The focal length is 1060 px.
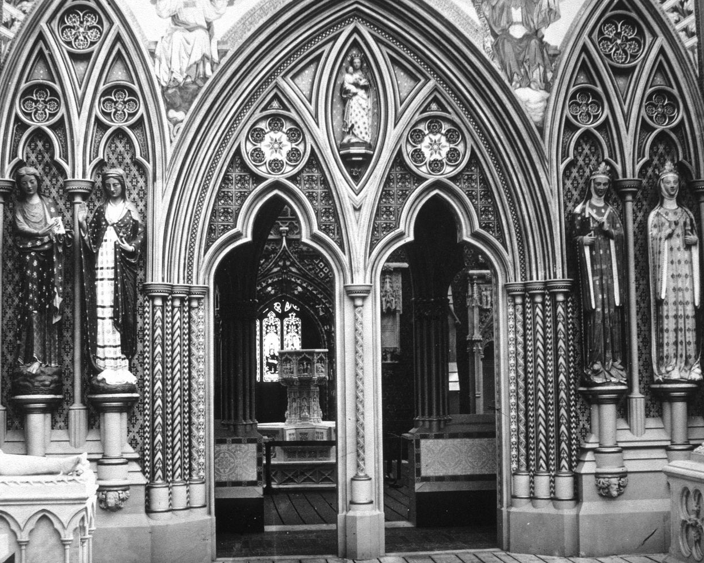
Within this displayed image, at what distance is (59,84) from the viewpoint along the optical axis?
9.90m

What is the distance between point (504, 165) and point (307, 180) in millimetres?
1944

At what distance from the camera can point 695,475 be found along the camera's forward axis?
27.5ft

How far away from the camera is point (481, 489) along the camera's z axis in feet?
40.2

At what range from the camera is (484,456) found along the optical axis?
12377 millimetres

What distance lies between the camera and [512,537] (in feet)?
33.5

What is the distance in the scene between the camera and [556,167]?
405 inches

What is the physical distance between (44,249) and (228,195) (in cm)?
181

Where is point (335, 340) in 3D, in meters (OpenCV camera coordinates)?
(-0.16, 0.58, 10.36)

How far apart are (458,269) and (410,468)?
3316mm

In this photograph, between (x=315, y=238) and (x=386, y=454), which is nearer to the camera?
(x=315, y=238)

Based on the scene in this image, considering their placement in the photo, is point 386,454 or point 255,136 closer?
point 255,136

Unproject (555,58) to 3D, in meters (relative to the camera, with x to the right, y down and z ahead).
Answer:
(1.98, -2.17, 10.34)

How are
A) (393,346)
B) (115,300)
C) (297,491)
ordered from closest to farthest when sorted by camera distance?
(115,300) → (297,491) → (393,346)

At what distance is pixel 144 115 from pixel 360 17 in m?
2.32

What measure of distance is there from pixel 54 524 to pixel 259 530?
4.82 meters

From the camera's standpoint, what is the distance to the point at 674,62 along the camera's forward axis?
1042 cm

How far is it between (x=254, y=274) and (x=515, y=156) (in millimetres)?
5360

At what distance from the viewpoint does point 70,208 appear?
9.87 m

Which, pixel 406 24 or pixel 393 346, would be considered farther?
pixel 393 346

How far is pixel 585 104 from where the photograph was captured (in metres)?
10.4

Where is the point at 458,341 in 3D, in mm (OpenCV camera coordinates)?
(2131, 1212, 21397)

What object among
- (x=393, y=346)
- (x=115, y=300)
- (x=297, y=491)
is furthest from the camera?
(x=393, y=346)
